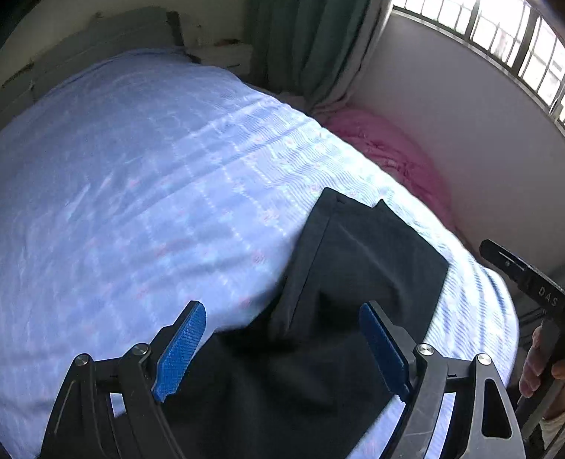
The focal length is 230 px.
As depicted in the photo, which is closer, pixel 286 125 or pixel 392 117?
pixel 286 125

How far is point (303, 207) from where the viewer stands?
0.347 m

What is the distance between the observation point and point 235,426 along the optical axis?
0.171 meters

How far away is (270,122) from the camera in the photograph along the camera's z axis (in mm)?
483

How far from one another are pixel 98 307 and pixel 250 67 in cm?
175.2

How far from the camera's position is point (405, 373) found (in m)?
0.058

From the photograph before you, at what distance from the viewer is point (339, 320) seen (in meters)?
0.248

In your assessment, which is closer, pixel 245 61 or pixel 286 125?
pixel 286 125

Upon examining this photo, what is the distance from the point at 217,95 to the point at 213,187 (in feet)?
1.270

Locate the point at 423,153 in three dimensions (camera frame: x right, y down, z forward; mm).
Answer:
(705, -391, 955)

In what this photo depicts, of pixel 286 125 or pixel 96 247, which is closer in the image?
pixel 96 247

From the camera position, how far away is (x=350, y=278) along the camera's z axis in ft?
0.922

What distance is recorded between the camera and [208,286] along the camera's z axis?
0.843 ft

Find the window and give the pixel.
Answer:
[509,35]

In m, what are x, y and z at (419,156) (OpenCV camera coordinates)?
(0.668, -0.366, 0.944)

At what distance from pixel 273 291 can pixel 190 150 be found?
1.011ft

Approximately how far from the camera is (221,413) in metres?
0.177

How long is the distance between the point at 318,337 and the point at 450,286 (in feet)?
0.810
